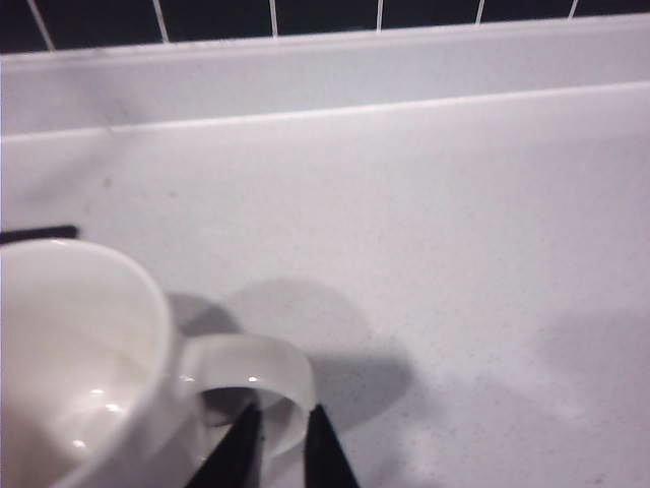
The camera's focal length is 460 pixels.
Depth to the mug near 81,357, please. Reply in plain English.
That's 17.8 cm.
Depth to the point at 194,186, please. Reply in plain English.
That's 31.1 cm.
Depth to the point at 521,144, please. Reply in plain English.
That's 34.4 cm.
Depth to the point at 234,320, please. Reply in plain English.
That's 23.7 cm.
Depth to the point at 588,160, please. Reply in plain English.
That's 33.2 cm.
